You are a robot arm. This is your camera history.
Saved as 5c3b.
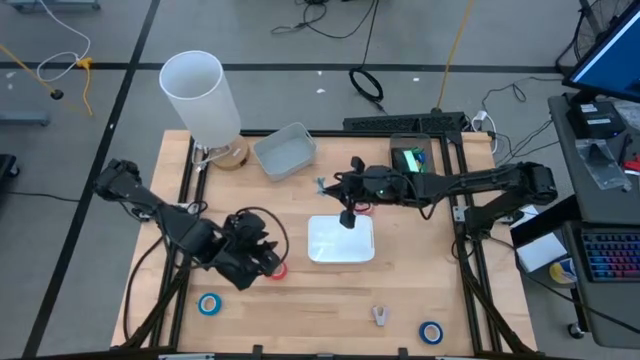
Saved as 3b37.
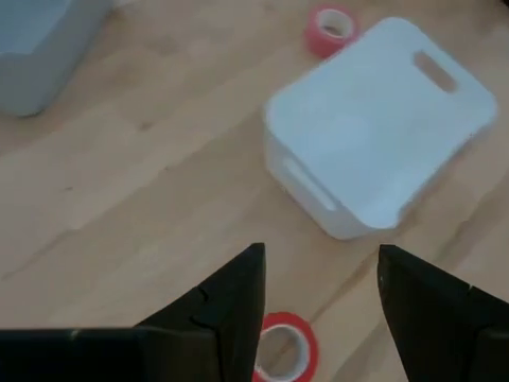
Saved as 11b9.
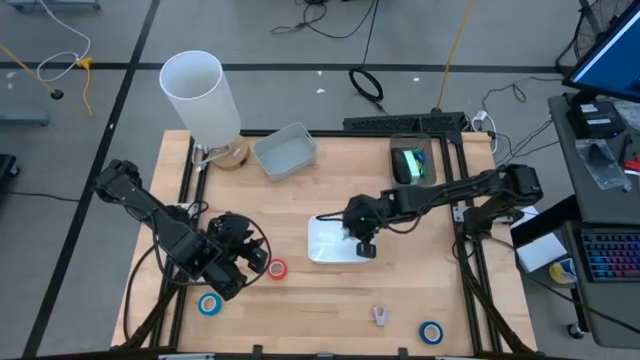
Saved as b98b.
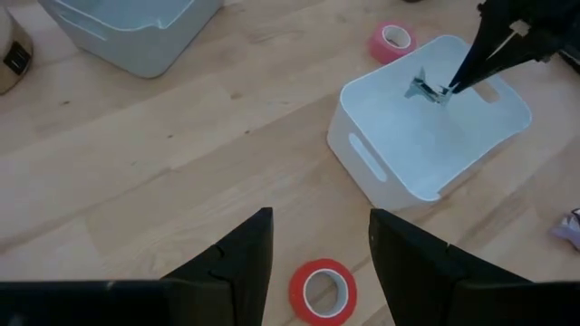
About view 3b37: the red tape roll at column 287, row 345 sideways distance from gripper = left 0.011m
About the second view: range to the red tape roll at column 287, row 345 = 0.287m
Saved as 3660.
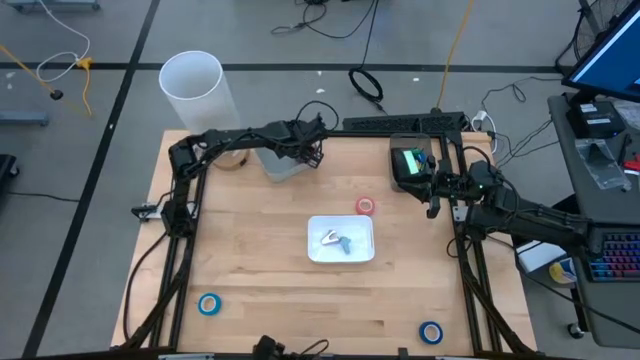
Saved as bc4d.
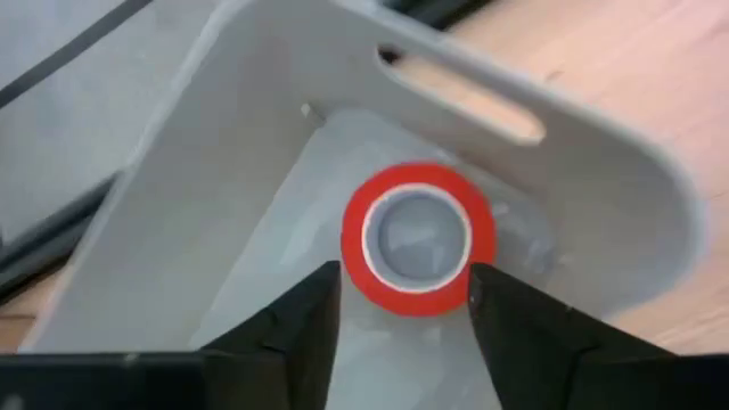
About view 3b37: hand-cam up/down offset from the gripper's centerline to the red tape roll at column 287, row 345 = down 0.161m
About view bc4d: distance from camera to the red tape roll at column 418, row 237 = 0.145m
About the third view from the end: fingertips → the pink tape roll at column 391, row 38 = 0.400m
